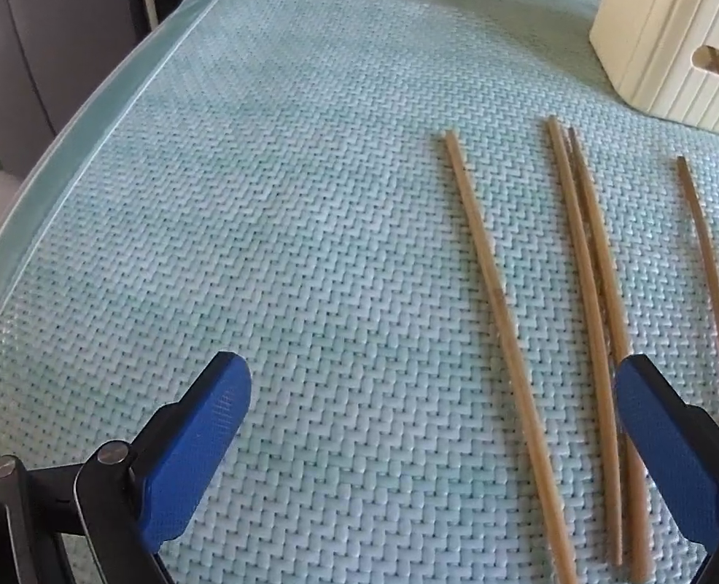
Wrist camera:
> Depth estimate for the spot at (340, 91), please. Use millimetres.
247 millimetres
> Give the range difference of the spot at (99, 227) relative to the spot at (219, 373). Use millimetres.
89 millimetres
> Give me the range from the camera to the spot at (257, 28). Use millimetres.
295 millimetres
> Estimate the distance between the camera and the spot at (57, 198). Use millimetres.
203 millimetres
> The spot at (90, 431) is how far from the camera in millimetres?
142 millimetres
> Tell me the distance from the viewpoint to the spot at (277, 211). Use millimetres.
199 millimetres
